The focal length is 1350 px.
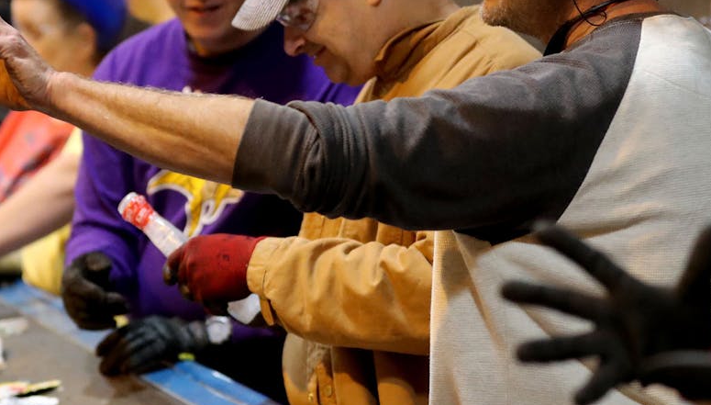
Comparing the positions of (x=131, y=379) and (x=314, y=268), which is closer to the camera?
(x=314, y=268)

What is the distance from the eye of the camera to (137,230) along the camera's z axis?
368cm

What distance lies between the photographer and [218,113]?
6.84 feet

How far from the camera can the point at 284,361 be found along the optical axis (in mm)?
3064

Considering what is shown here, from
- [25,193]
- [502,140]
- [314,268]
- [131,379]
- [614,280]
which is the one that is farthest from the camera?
[25,193]

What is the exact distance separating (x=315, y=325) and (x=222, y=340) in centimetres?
91

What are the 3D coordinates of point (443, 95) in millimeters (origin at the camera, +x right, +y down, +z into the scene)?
(135, -163, 2071)

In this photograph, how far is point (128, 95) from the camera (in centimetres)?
213

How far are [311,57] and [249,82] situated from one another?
283 millimetres

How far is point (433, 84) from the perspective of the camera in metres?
2.75

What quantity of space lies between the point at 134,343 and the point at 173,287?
0.68ft

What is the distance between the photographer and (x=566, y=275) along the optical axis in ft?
7.11

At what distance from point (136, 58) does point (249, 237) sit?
1.03 metres

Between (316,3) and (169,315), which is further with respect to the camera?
(169,315)

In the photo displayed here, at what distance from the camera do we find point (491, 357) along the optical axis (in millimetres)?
2271

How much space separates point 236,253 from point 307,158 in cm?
72

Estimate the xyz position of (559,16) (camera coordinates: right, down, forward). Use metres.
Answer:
(0.36, -0.32, 2.36)

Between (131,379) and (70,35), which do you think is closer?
(131,379)

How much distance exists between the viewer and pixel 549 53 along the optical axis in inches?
95.0

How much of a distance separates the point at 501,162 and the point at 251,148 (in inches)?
14.9

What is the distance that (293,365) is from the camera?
9.90ft

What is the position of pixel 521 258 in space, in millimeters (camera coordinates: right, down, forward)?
(266, 90, 2184)

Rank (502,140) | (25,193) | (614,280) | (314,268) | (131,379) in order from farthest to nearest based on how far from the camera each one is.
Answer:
1. (25,193)
2. (131,379)
3. (314,268)
4. (502,140)
5. (614,280)
